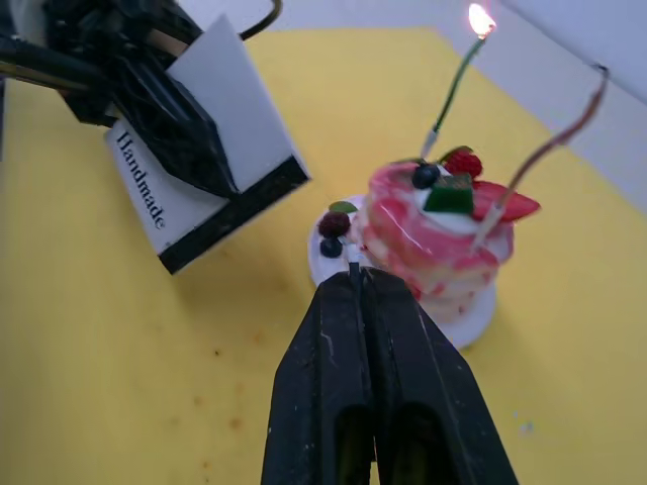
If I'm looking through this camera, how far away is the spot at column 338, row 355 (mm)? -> 65 mm
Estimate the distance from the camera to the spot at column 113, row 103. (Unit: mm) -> 172 mm
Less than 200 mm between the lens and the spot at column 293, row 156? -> yes
